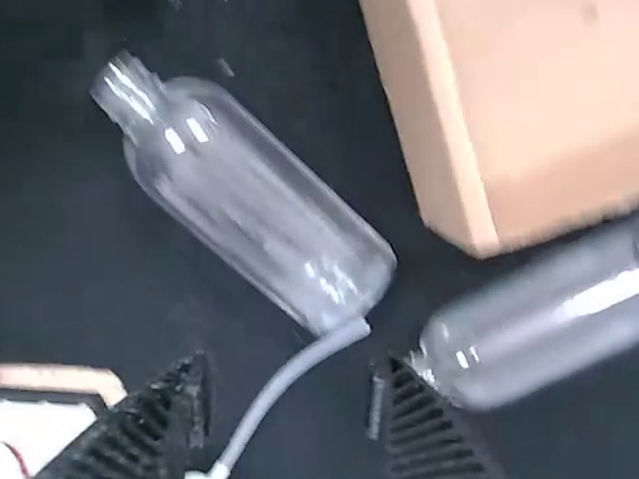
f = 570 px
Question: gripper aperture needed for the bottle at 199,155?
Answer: Around 4.2 centimeters across.

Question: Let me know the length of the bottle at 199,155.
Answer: It measures roughly 12.3 centimeters.

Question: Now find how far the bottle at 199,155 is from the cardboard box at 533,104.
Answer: About 12.7 centimeters apart.

